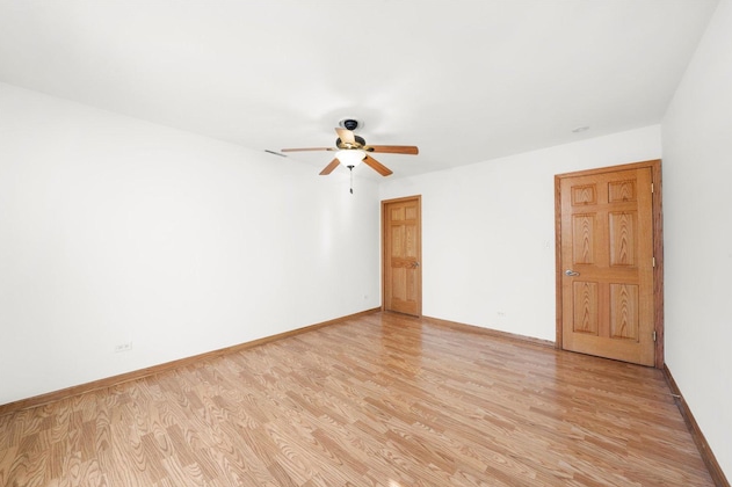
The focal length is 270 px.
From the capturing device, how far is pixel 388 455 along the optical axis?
5.60 ft

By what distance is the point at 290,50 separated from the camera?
1809 millimetres

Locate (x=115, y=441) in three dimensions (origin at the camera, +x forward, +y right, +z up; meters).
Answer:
(1.87, -1.75, -1.38)

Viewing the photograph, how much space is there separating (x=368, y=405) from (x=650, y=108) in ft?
12.5

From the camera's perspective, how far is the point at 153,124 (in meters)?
2.91

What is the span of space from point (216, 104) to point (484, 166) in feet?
11.8

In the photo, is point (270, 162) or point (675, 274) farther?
point (270, 162)

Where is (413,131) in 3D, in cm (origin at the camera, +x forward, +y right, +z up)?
(308, 55, 129)

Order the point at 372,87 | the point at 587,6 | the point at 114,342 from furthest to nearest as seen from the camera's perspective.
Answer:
the point at 114,342, the point at 372,87, the point at 587,6

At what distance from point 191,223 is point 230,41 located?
2.13 metres

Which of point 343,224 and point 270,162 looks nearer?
point 270,162

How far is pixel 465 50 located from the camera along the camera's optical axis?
1.80 m

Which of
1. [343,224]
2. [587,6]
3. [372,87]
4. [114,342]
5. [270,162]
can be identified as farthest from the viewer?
[343,224]

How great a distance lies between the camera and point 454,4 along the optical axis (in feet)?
4.80

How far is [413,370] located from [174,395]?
2.29m

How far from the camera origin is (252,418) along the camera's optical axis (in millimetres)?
2102

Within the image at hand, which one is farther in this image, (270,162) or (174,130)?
(270,162)

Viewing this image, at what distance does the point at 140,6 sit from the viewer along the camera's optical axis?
1.49 m

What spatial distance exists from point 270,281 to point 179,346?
4.19 feet

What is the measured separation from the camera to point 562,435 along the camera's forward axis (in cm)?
186

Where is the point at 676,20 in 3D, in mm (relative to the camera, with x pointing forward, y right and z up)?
(1573, 1827, 1312)

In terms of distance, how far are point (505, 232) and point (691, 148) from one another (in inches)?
80.3

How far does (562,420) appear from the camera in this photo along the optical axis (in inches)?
79.5
